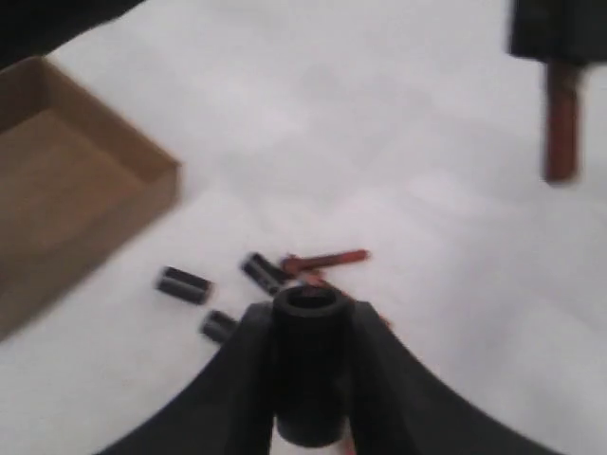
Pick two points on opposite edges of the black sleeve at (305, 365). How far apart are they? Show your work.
Actual size ~ 1.6 cm
Opposite edges: (277, 364), (346, 368)
Apparent size = sqrt((346 - 277)**2 + (368 - 364)**2) = 69 px
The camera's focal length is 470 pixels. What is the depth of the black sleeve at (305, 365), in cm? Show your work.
Distance = focal length * actual size / apparent size = 470 * 1.6 / 69 = 10.9 cm
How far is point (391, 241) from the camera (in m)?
0.392
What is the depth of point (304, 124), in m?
0.449
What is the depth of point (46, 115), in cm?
38.9
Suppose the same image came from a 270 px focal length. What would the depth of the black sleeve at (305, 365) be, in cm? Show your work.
Distance = focal length * actual size / apparent size = 270 * 1.6 / 69 = 6.3 cm
